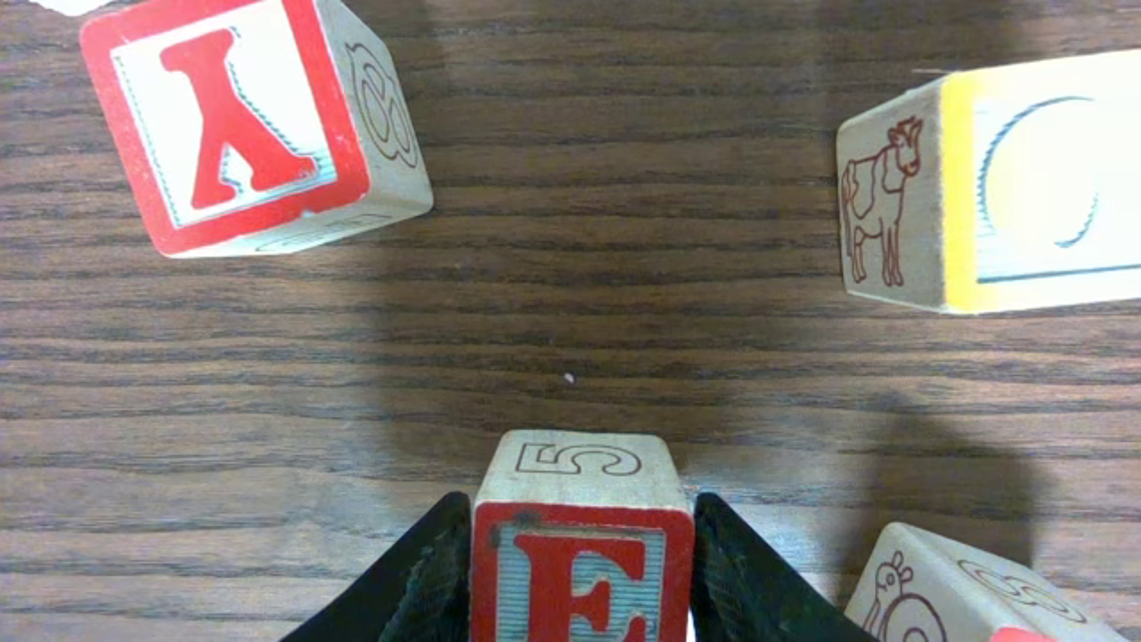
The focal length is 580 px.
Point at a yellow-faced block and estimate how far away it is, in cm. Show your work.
Pixel: (999, 179)
Edges: (982, 69), (1005, 310)
Size in pixels = sqrt((1005 - 982)^2 + (310 - 69)^2) = 242 px
Real size: about 2.9 cm
Distance = focal length * real size / size in pixels = 580 * 2.9 / 242 = 7.0 cm
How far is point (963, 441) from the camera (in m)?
0.104
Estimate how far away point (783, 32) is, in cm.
9.6
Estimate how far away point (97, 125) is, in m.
0.101
